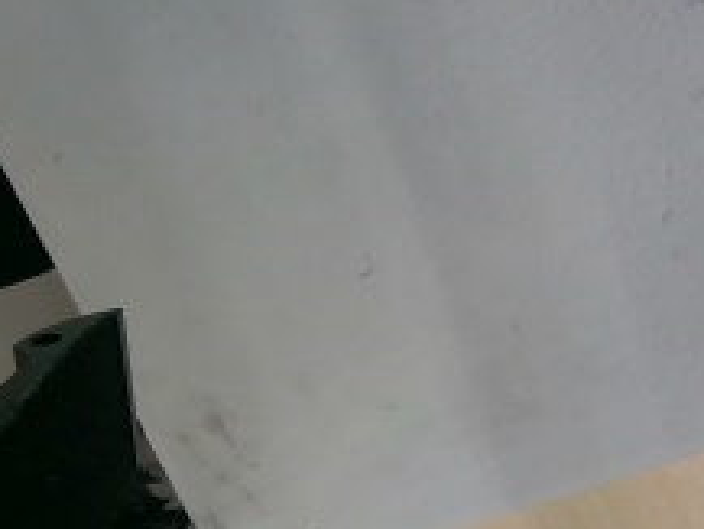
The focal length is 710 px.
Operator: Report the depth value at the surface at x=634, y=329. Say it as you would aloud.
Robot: twenty-three centimetres
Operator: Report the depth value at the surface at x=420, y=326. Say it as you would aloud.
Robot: twenty-four centimetres
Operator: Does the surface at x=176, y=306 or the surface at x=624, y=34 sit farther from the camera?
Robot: the surface at x=176, y=306
